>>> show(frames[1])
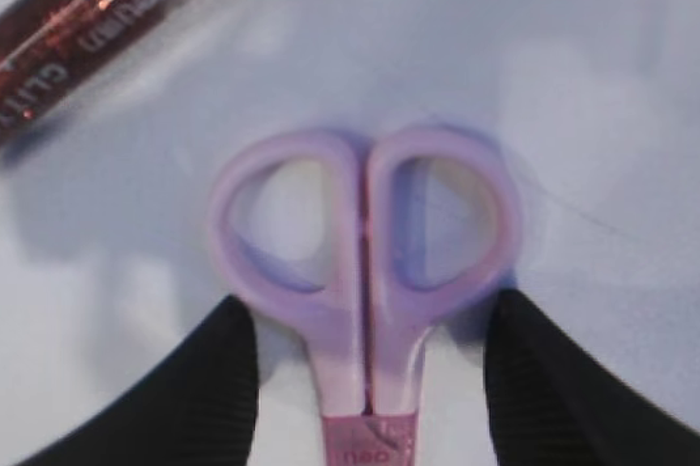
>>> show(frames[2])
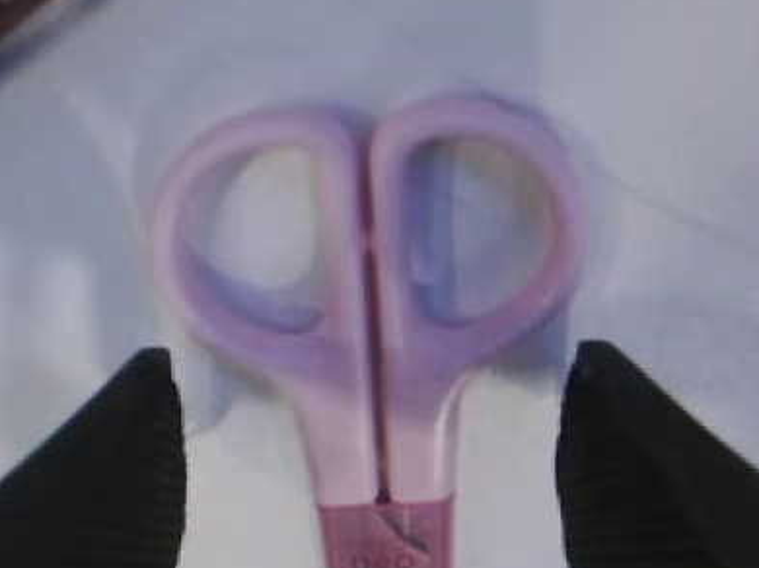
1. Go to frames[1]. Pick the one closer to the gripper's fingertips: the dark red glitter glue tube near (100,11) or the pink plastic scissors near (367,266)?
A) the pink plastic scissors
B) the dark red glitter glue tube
A)
